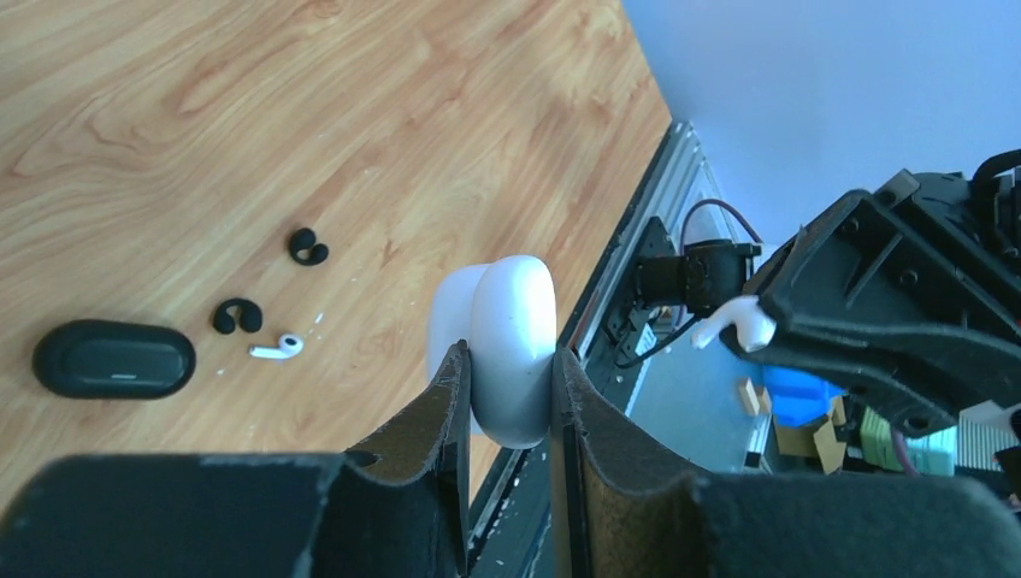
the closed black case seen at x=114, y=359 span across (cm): 3.9
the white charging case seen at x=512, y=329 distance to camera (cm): 13.1
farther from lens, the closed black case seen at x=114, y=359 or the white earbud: closed black case
